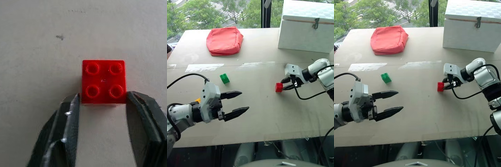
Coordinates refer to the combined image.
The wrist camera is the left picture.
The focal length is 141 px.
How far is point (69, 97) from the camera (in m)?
0.09
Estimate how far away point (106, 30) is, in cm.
15.0
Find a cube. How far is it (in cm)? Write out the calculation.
Pixel: (104, 80)
Edge pixels: (81, 81), (125, 81)
Size in the image = 125 - 81 = 44 px
Actual size ≈ 3.0 cm
Distance from the camera = focal length · actual size / size in the image = 141 · 3.0 / 44 = 9.6 cm
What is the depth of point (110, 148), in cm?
11.1
